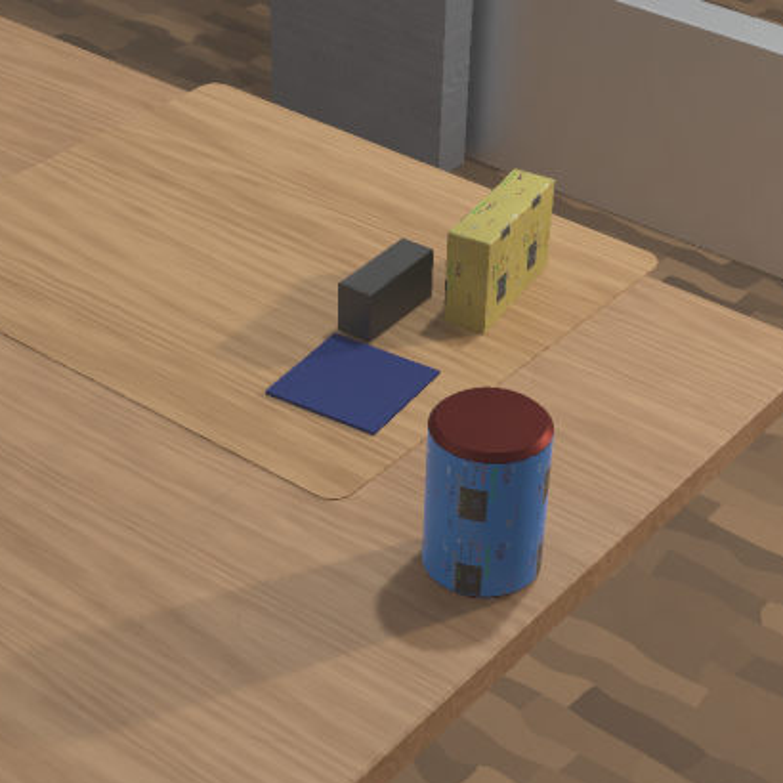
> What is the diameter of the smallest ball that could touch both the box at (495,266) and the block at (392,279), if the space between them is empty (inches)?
0.9
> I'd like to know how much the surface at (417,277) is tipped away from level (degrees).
90
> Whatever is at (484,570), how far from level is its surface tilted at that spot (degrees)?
90
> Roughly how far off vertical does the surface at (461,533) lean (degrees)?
0
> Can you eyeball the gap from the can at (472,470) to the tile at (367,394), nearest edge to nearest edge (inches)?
4.3
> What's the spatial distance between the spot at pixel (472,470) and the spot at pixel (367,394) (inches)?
9.3
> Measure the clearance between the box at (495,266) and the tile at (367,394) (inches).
2.4
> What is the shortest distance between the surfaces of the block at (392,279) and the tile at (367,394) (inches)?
0.2
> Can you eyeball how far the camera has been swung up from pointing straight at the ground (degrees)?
55
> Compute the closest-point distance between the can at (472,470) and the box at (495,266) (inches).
8.7
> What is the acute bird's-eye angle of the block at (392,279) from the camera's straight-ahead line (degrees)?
34
